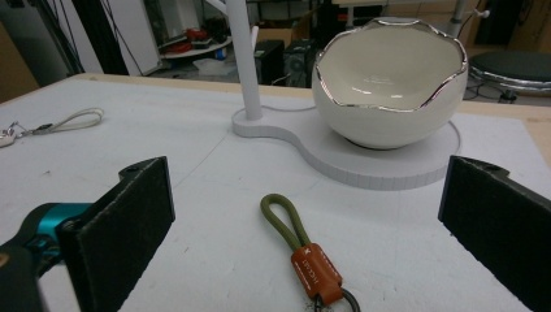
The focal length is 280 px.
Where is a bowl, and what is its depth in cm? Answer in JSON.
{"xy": [390, 83], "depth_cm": 31.4}
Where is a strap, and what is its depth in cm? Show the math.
Position in the image: (306, 256)
Opposite edges: (293, 265), (320, 248)
Size in pixels = sqrt((320 - 293)**2 + (265 - 248)**2) = 32 px
Real size ~ 2.2 cm
Depth = focal length * real size / size in pixels = 280 * 2.2 / 32 = 19.2 cm
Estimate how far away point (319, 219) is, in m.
0.231
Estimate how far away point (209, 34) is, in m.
2.895
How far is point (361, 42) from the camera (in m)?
0.295
